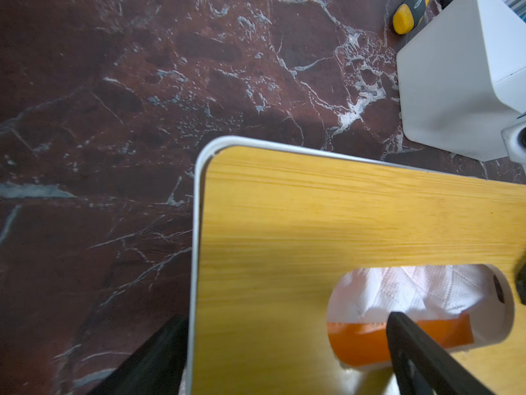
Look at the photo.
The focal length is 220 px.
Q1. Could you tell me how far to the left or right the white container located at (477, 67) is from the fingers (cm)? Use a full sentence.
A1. The lateral move that lines the hand up with the white container located at (477, 67) is 18.1 centimetres right.

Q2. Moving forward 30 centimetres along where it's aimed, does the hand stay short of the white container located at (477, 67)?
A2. No

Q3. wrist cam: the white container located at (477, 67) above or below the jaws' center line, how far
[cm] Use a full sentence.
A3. Aligning the fingers with the white container located at (477, 67), as seen in the wrist camera, takes a vertical move of 9.6 centimetres up.

